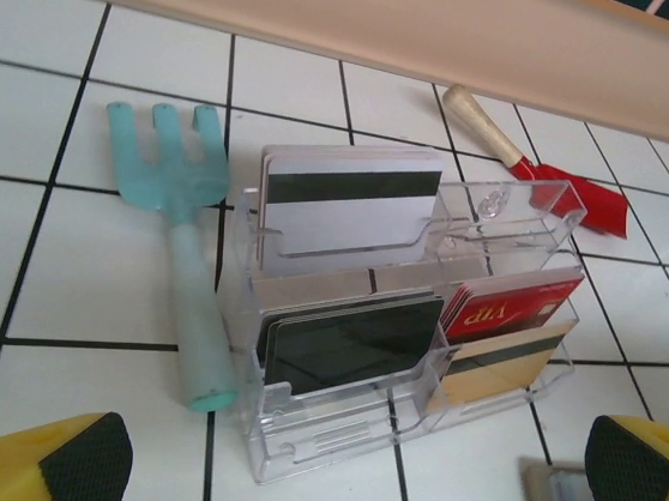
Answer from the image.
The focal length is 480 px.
Q1. After mirroring the image left-to-right, is the red toy shovel on the right or left side?
A1. left

Q2. Suppose wrapping paper unrolled sideways across the frame reached the red toy shovel first and the tan card at (498,363) second. Which edge, right or left, did it start at?
A2. right

Q3. To push the teal plastic rake off the nearer of the photo's left and right edges, which side of it do I poke, right or left?
A3. right

Q4. Suppose the teal plastic rake gets flicked horizontally so it leaves the picture as soon as possible. Does it go right or left?
A4. left

Q5. If the picture were flipped upside down, would the teal plastic rake be above the tan card at (498,363)?
A5. no

Q6. Is a small leftward camera yaw a good way to centre the tan card at (498,363)?
A6. no

